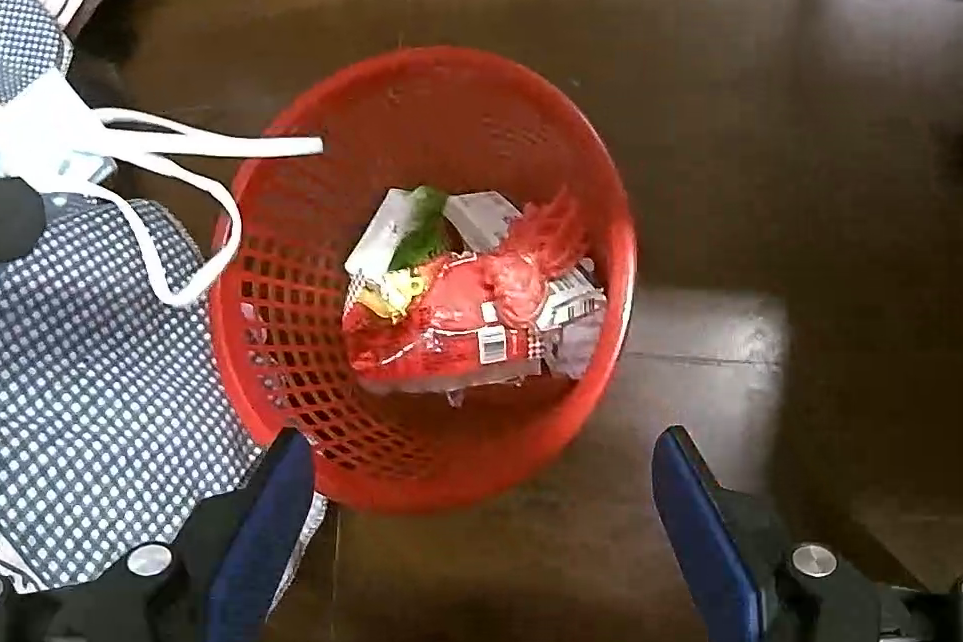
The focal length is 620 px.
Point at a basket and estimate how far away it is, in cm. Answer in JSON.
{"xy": [446, 116], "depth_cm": 31.3}
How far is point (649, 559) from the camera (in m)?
0.377
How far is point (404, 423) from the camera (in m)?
0.346
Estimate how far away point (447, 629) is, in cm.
40.9
